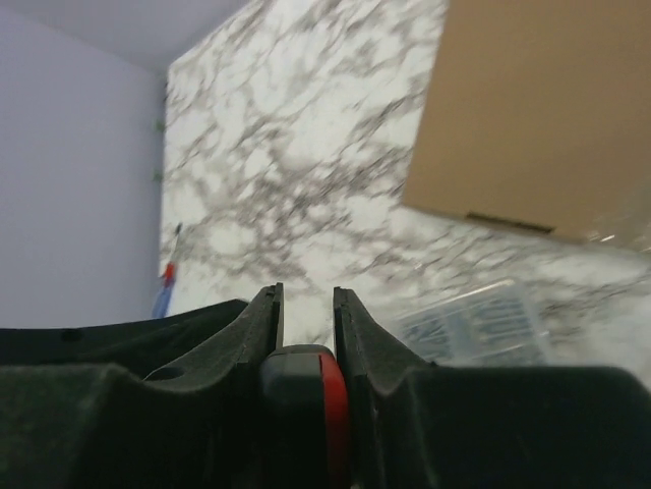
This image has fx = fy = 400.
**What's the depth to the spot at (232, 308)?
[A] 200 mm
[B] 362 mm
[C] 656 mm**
[A] 200 mm

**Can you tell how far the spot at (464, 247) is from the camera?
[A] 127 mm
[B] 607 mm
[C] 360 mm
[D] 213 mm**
[C] 360 mm

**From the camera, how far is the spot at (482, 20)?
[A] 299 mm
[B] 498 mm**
[A] 299 mm

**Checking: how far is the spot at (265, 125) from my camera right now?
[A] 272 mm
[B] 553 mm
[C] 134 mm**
[B] 553 mm

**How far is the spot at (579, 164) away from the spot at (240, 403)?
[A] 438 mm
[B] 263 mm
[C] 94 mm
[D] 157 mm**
[B] 263 mm

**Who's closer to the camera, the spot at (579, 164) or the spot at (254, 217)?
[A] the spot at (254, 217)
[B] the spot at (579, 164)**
[B] the spot at (579, 164)

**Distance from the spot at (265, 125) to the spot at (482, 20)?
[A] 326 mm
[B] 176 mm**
[A] 326 mm

